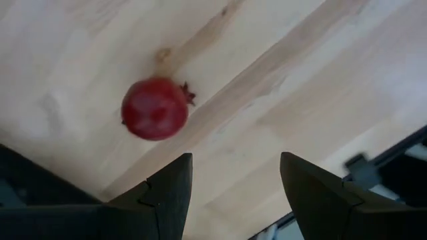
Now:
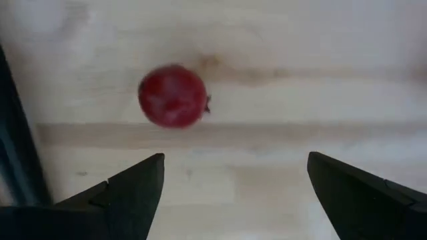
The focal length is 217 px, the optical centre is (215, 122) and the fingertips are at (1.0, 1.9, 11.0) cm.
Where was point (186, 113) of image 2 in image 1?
[173, 113]
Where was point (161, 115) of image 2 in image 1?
[156, 131]
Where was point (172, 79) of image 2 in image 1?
[139, 98]
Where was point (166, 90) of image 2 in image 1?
[142, 109]
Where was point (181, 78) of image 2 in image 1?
[144, 91]
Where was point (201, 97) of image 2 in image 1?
[174, 93]
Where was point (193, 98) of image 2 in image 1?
[167, 99]
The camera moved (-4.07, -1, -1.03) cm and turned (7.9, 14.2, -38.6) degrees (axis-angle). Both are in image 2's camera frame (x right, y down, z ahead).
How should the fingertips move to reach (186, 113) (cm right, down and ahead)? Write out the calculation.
Match in image 1: (173, 113)
Lens distortion: small
With the camera's turn undone = (173, 113) rotated by (-7.9, -14.2, 38.6) degrees = (124, 97)
Disparity in x = 124 - 186 = -62 px
Pixels from centre = 124 - 215 = -91 px
Depth = (focal length * move right - pixels from centre * move ahead) / disparity = (217 * (-4.07) - (-91) * (-1.03)) / (-62) = (-883.19 - 93.73) / (-62) = -976.92 / (-62) = 15.8 cm
Right of the camera = (x - centre x) * depth / focal length = (186 - 215) * 15.8 / 217 = -2.1 cm
Down from the camera = (y - centre y) * depth / focal length = (113 - 122) * 15.8 / 217 = -0.7 cm
From the fingertips = (right, down, depth) - fingertips = (-2.1, -0.7, 15.8) - (1.0, 1.9, 11.0) = (-3.1, -2.6, 4.8) cm
Between the fingers? no
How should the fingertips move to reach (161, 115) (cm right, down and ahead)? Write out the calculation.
Match in image 1: (156, 131)
Lens distortion: small
With the camera's turn undone = (156, 131) rotated by (-7.9, -14.2, 38.6) degrees = (95, 100)
Disparity in x = 95 - 161 = -66 px
Pixels from centre = 95 - 215 = -120 px
Depth = (focal length * move right - pixels from centre * move ahead) / disparity = (217 * (-4.07) - (-120) * (-1.03)) / (-66) = (-883.19 - 123.6) / (-66) = -1006.79 / (-66) = 15.3 cm
Right of the camera = (x - centre x) * depth / focal length = (161 - 215) * 15.3 / 217 = -3.8 cm
Down from the camera = (y - centre y) * depth / focal length = (115 - 122) * 15.3 / 217 = -0.5 cm
From the fingertips = (right, down, depth) - fingertips = (-3.8, -0.5, 15.3) - (1.0, 1.9, 11.0) = (-4.8, -2.4, 4.3) cm
Between the fingers? no
